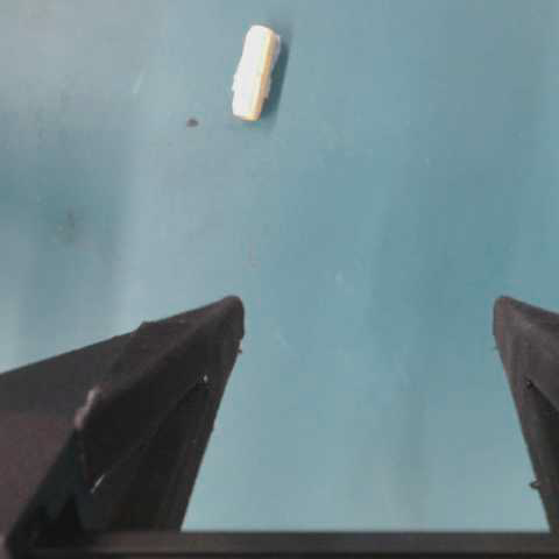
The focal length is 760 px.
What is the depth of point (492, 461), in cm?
20.7
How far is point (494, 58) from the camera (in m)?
0.202
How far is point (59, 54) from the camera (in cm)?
20.5
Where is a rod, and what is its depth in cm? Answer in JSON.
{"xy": [254, 71], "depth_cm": 19.8}
